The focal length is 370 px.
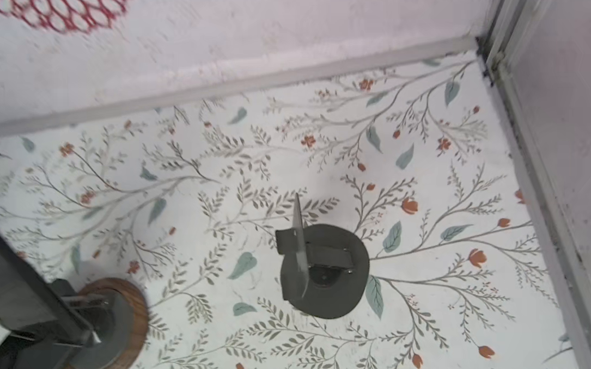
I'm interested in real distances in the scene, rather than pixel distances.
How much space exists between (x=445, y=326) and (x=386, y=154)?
0.166m

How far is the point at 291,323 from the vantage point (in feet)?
1.089

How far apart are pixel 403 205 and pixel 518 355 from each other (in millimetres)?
151

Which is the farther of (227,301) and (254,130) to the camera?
(254,130)

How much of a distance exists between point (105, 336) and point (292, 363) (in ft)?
0.585

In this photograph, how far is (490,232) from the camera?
33.1 centimetres

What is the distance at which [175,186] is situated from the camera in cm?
41.1

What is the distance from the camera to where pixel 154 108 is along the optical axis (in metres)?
0.464

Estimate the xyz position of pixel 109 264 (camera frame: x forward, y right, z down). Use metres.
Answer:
(0.388, -0.193, 0.079)

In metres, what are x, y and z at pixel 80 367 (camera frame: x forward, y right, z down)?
(0.342, -0.198, 0.159)

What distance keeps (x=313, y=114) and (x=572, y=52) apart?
257 millimetres

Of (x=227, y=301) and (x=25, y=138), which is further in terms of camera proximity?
(x=25, y=138)

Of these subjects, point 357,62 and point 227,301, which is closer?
point 227,301

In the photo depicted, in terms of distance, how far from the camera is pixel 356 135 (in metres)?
0.397

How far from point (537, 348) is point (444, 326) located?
0.074 metres

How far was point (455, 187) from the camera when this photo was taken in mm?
354

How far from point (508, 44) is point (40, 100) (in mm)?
591

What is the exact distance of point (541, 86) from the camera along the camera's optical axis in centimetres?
38.8

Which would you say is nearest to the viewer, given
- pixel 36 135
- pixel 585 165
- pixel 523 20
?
pixel 585 165

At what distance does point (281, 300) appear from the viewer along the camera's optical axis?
1.120 ft

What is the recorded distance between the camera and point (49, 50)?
43.6cm

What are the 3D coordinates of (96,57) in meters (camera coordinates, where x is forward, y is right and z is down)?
(0.451, -0.236, -0.141)

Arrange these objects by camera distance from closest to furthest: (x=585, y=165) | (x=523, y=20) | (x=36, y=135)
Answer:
(x=585, y=165), (x=523, y=20), (x=36, y=135)
